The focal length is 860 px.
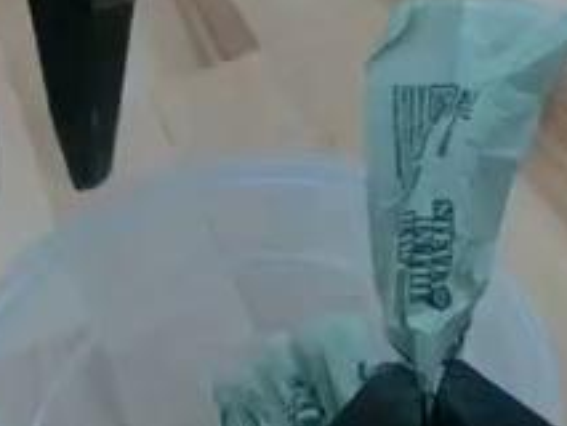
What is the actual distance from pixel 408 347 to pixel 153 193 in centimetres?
8.3

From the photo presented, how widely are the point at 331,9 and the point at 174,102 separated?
0.069 m

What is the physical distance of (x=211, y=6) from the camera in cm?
33.5

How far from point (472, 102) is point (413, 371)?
1.28 inches

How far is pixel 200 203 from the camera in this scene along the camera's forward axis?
0.172m

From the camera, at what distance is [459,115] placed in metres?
0.101

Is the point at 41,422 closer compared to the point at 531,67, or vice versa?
the point at 531,67

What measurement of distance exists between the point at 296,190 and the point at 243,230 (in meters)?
0.016

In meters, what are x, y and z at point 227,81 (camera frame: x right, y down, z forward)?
(-0.019, -0.046, 0.310)

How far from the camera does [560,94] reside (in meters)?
0.282

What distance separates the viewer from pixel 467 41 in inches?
4.03

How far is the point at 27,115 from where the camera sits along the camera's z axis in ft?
1.034

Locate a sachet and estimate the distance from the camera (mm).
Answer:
(445, 163), 101 mm

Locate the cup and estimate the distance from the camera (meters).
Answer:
(1, 403), 0.156 meters

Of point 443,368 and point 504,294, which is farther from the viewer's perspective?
point 504,294

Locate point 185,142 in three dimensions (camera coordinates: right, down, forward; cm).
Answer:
(-3.2, -2.3, 29.6)

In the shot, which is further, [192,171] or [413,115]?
[192,171]

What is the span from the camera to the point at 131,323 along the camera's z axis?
177mm

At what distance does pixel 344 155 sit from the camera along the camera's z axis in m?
0.281
